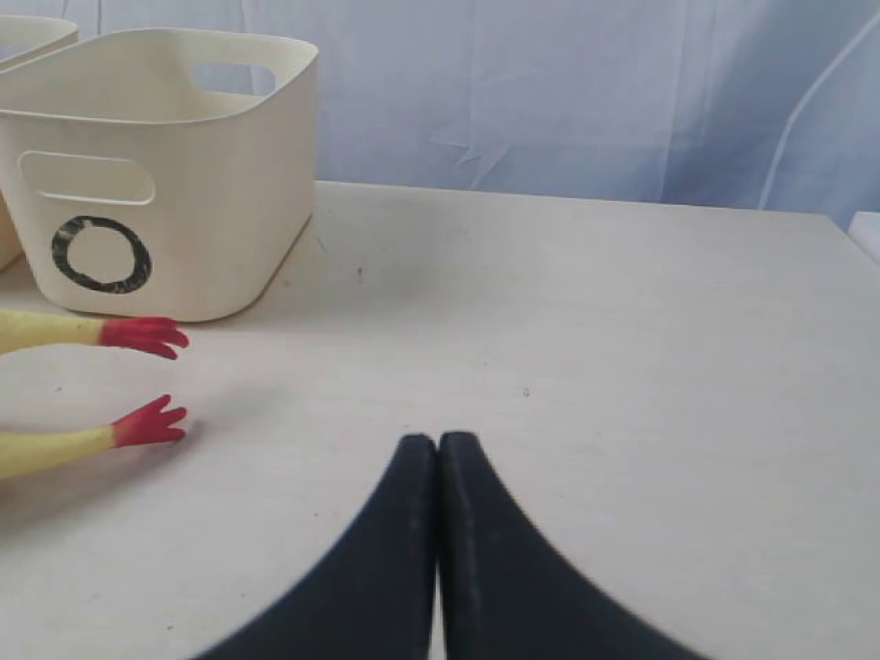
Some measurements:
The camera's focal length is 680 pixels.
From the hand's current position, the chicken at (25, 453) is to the left.
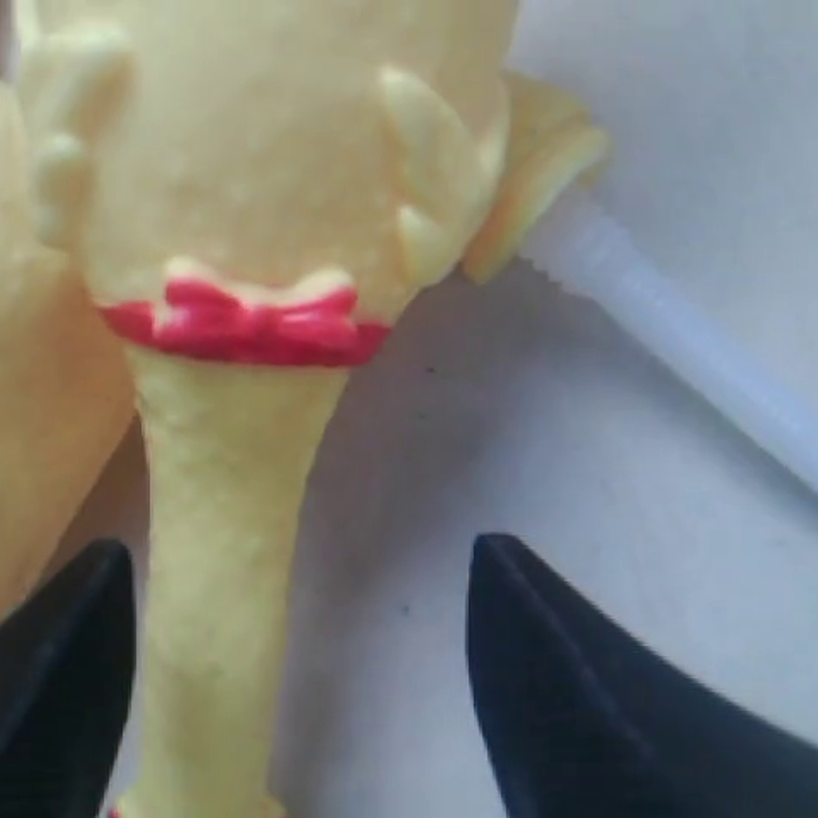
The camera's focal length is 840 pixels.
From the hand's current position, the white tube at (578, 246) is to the right.
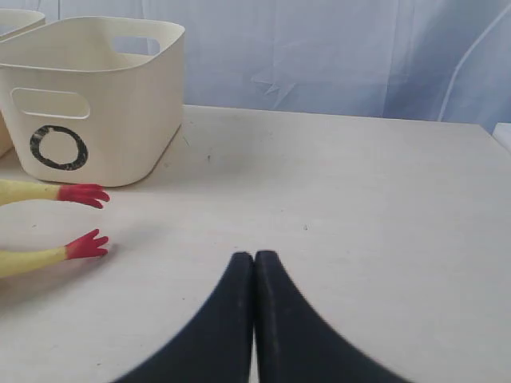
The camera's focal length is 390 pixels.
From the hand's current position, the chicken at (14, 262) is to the left.
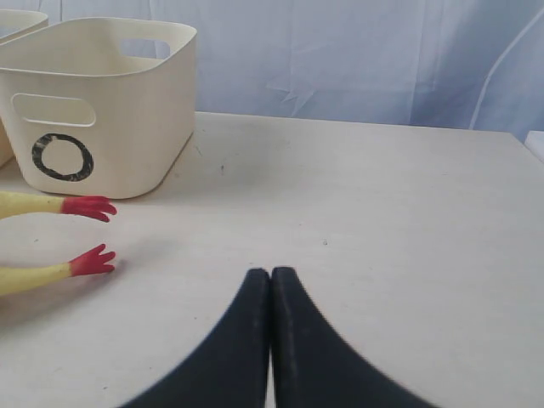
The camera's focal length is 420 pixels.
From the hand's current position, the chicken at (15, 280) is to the left.
